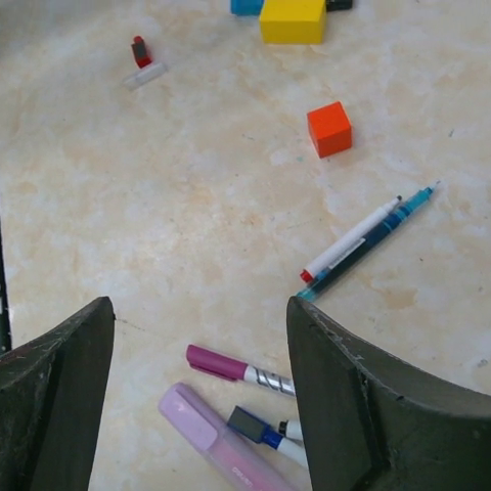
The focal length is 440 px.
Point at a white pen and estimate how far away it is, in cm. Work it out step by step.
Position in the image: (348, 242)
Opposite edges: (302, 279), (400, 200)
Apparent size = √((400 − 302)² + (279 − 200)²) = 126 px
Physical size ≈ 8.6 cm
Depth = focal length × physical size ÷ apparent size = 440 × 8.6 ÷ 126 = 30.0 cm
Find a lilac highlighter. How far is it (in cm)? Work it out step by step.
Position in the image: (252, 465)
Opposite edges: (210, 462), (236, 435)
Apparent size = √((236 − 210)² + (462 − 435)²) = 37 px
Physical size ≈ 2.2 cm
Depth = focal length × physical size ÷ apparent size = 440 × 2.2 ÷ 37 = 26.2 cm
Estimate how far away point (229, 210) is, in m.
0.333
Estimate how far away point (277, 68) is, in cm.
36.9
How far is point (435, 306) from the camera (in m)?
0.270
